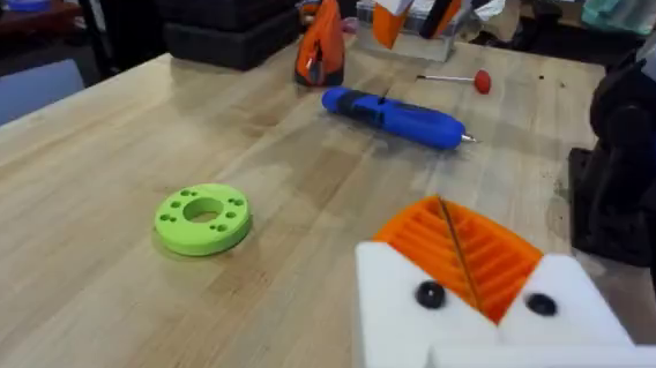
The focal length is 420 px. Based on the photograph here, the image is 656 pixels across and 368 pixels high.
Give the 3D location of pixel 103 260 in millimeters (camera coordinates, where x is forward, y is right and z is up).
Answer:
(380, -201, -68)

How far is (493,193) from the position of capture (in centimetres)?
47.7

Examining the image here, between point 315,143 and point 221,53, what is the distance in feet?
0.976

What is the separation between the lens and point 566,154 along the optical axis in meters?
0.553

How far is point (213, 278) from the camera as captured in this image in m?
0.365

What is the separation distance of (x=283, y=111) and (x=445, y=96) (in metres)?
0.266

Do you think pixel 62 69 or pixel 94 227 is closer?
pixel 94 227

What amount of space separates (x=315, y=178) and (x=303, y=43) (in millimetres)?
287

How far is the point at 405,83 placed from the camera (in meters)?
0.724

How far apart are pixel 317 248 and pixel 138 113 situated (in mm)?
366

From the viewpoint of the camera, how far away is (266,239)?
407mm

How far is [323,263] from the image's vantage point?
0.383m

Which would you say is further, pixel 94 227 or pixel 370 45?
pixel 370 45

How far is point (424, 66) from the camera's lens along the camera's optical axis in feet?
2.596

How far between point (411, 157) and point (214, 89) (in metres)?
0.343

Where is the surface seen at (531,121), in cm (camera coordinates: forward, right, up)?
(62.4, 30.5, 9.3)

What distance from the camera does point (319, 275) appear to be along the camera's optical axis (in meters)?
0.372

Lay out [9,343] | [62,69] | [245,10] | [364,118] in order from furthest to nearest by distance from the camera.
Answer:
[62,69] → [245,10] → [364,118] → [9,343]

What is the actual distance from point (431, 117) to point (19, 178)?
0.484 metres

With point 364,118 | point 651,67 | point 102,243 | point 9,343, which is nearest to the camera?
point 9,343

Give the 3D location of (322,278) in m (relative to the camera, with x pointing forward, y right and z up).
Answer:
(0.369, -0.004, -0.083)

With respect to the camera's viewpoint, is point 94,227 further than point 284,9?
No

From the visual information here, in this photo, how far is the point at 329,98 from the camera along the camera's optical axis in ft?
1.977
